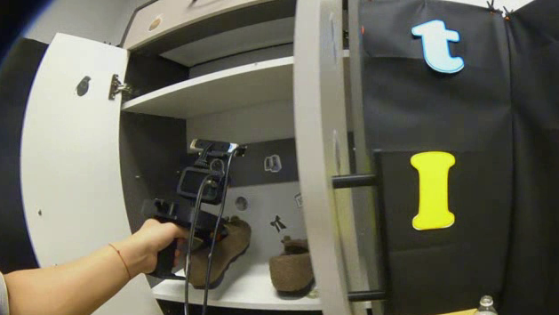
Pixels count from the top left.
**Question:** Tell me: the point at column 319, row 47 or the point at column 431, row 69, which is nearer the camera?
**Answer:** The point at column 319, row 47.

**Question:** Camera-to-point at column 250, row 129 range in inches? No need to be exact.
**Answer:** 31 inches.

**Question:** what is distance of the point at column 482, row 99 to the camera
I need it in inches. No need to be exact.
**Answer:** 35 inches.

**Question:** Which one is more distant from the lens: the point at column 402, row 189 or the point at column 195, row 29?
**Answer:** The point at column 402, row 189.

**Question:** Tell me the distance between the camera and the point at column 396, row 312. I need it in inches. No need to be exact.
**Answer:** 36 inches.

